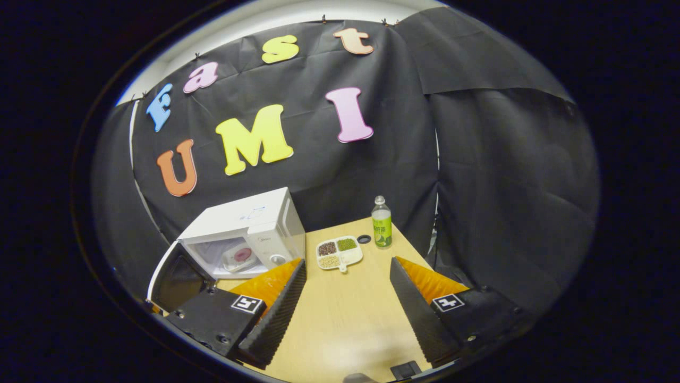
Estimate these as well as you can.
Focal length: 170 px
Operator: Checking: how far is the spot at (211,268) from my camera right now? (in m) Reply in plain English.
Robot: The range from the camera to the spot at (211,268) is 0.458 m.
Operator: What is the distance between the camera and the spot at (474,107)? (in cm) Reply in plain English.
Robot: Measured from the camera, the spot at (474,107) is 47.8 cm away.
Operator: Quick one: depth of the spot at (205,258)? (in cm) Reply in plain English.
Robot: From the viewpoint of this photo, the spot at (205,258) is 44.9 cm away.
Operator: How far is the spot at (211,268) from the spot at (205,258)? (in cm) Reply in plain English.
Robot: The real-world distance between the spot at (211,268) and the spot at (205,258) is approximately 5.3 cm.
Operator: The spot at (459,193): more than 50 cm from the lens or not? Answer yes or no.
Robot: Yes
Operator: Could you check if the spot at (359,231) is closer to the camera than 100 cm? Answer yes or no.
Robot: Yes
